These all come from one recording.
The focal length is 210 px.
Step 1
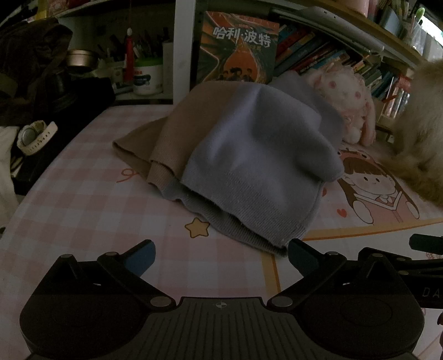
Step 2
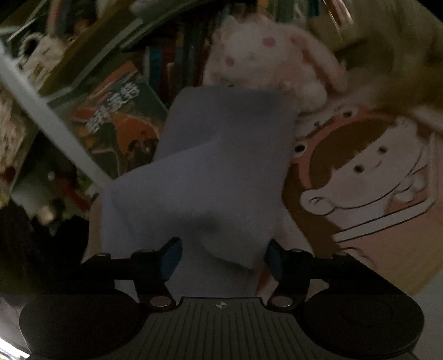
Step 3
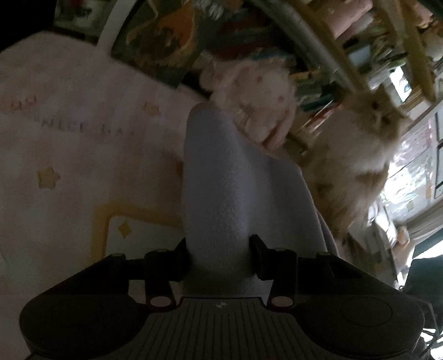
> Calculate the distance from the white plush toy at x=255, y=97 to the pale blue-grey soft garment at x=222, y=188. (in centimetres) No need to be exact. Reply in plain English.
That's roughly 32 centimetres.
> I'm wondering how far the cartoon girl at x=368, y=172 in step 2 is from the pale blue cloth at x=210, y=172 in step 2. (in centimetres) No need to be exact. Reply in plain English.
Just about 14 centimetres.
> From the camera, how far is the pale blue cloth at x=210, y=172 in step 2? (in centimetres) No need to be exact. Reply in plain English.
Close to 17 centimetres.
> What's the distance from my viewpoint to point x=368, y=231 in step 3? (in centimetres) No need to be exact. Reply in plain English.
The camera is 50 centimetres from point x=368, y=231 in step 3.
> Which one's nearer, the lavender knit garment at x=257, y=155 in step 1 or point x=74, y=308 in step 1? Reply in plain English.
That would be point x=74, y=308 in step 1.
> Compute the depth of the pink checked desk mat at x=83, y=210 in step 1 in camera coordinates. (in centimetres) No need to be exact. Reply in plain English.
Estimated at 20 centimetres.
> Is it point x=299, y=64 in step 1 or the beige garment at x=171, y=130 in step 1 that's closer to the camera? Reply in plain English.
Closer: the beige garment at x=171, y=130 in step 1
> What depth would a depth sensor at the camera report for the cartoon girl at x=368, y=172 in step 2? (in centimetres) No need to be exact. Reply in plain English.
The cartoon girl at x=368, y=172 in step 2 sits about 16 centimetres away.
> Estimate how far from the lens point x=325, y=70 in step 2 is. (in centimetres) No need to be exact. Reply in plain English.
23 centimetres, roughly.
